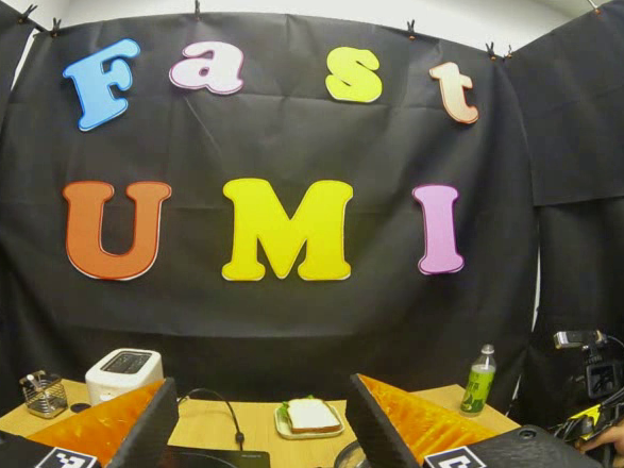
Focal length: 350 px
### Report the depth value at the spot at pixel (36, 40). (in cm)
73.8 cm

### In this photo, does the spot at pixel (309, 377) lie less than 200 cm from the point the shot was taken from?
Yep

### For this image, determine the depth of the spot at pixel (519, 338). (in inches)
41.6 in

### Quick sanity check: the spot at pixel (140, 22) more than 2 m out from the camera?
Nope

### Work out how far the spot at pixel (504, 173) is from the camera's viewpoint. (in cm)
108.8 cm

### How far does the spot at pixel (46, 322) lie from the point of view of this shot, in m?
0.732 m

